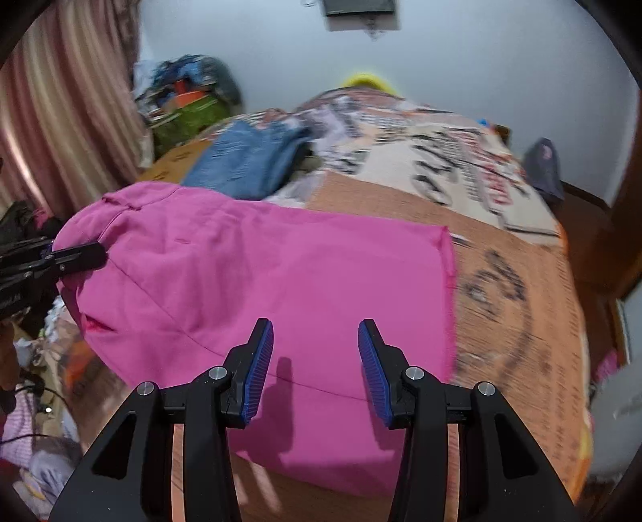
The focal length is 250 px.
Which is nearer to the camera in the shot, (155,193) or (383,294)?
(383,294)

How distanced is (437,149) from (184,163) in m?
0.785

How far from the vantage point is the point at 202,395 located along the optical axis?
63 mm

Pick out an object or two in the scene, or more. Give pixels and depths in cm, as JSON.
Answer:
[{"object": "pants", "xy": [281, 281], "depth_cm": 16.7}]

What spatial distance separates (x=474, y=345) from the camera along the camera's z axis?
175 mm

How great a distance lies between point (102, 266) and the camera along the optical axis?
0.150 metres

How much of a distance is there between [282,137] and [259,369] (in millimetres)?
471

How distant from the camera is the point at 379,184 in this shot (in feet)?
1.090

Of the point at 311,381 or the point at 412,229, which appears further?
the point at 412,229

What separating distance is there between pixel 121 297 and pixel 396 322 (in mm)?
198

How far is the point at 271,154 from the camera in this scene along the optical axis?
1.333 feet

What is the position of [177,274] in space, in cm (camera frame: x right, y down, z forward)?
(-9.6, 0.6, 15.5)

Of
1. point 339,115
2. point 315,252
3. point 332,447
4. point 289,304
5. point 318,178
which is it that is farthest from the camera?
point 339,115

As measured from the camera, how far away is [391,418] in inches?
2.38

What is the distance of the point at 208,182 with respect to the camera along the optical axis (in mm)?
396

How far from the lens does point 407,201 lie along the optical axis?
12.34 inches

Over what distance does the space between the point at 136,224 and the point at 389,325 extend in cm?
20.7

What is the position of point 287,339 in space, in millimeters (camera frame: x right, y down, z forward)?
(-16, 45, 147)
